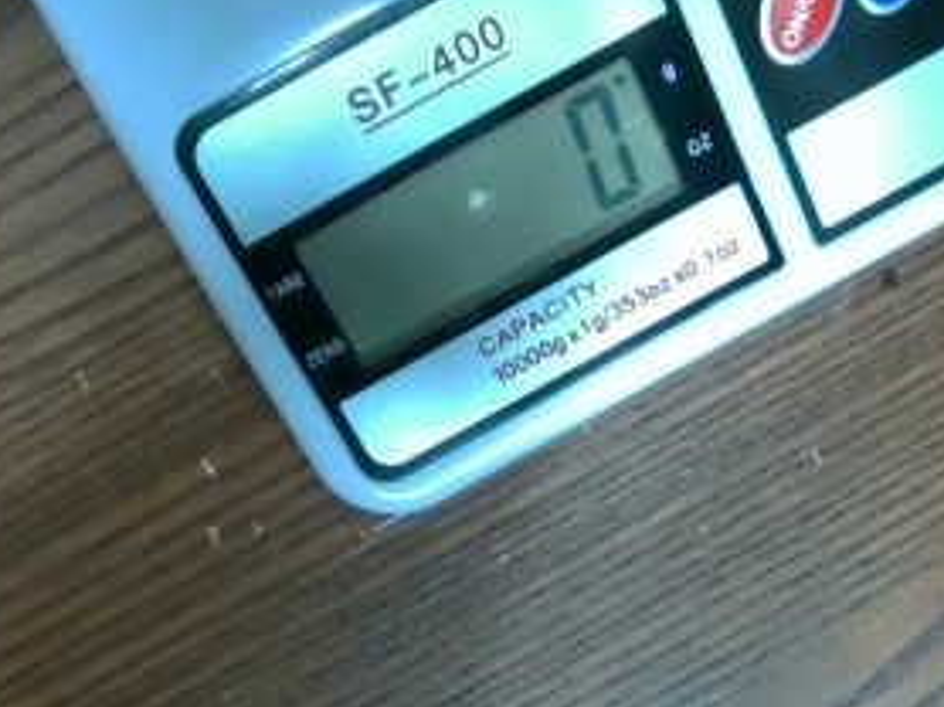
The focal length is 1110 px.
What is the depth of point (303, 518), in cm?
17.6
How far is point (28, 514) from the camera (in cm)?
17.1
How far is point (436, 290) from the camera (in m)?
0.153
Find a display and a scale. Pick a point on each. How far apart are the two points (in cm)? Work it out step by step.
Display: at (463, 236), depth ≈ 15.1 cm
Scale: at (531, 134), depth ≈ 14.8 cm
Gap in the image plane ≈ 1.6 cm
Depth gap = 15.1 − 14.8 = 0.3 cm
Distance = √(gap in the image plane² + depth gap²) = √(1.6² + 0.3²) = 1.6 cm
